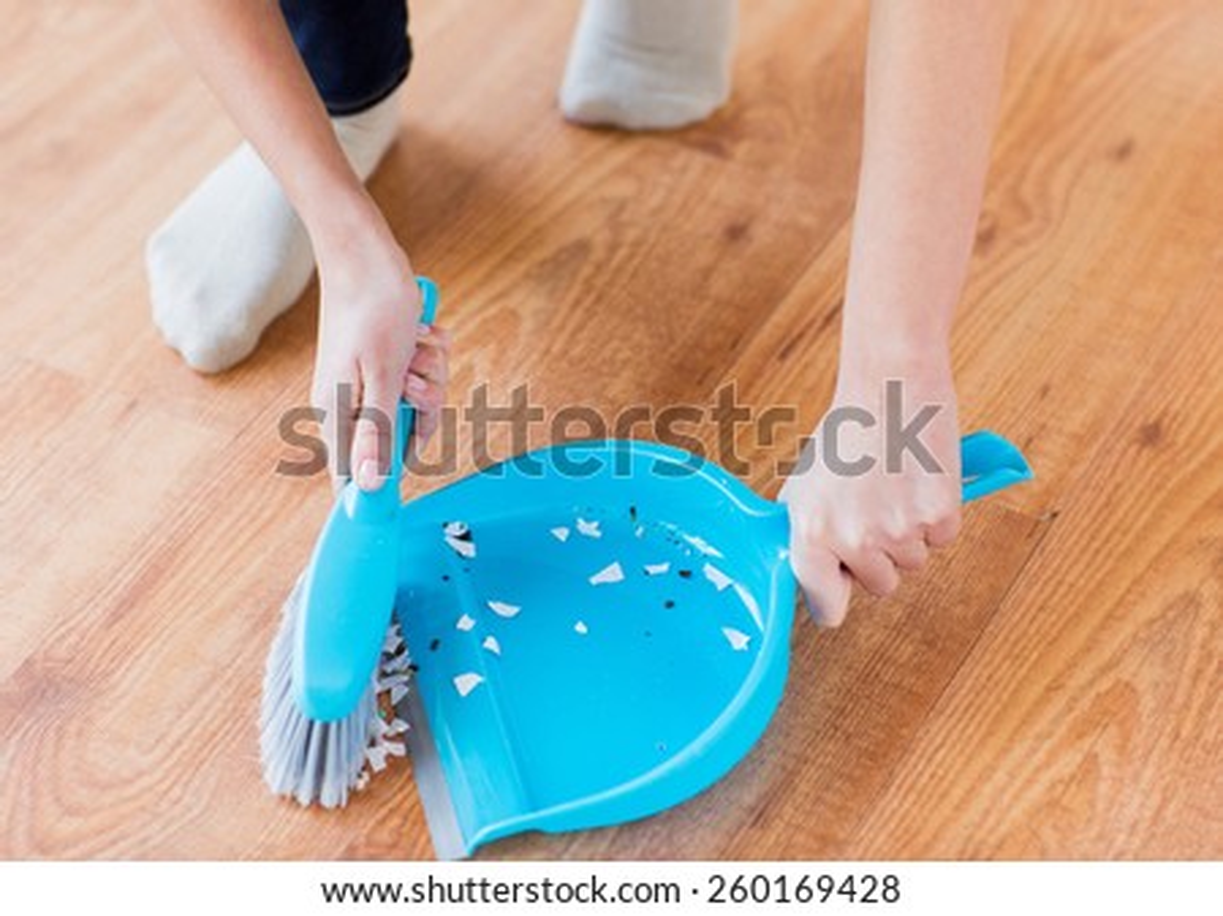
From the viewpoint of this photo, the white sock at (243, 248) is 1.5 meters away.
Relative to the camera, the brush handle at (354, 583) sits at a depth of 1.3 meters.
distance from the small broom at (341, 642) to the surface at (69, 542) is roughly 0.2 meters
